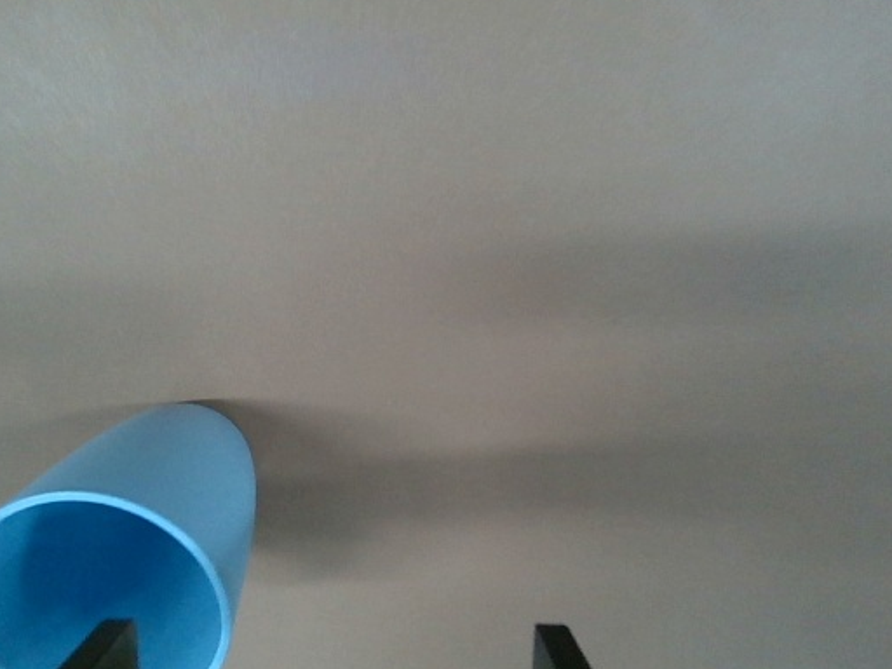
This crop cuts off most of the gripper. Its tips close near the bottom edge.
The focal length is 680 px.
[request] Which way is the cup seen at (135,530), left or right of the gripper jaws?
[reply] left
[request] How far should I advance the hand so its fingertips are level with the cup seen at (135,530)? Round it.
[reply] 11 cm
